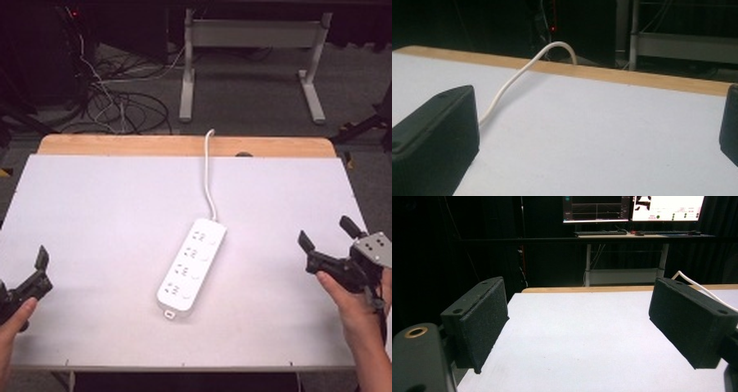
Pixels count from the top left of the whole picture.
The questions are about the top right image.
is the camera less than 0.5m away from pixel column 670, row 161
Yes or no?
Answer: Yes
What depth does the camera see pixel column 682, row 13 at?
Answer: 1.893m
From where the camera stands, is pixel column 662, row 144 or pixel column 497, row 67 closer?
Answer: Pixel column 662, row 144
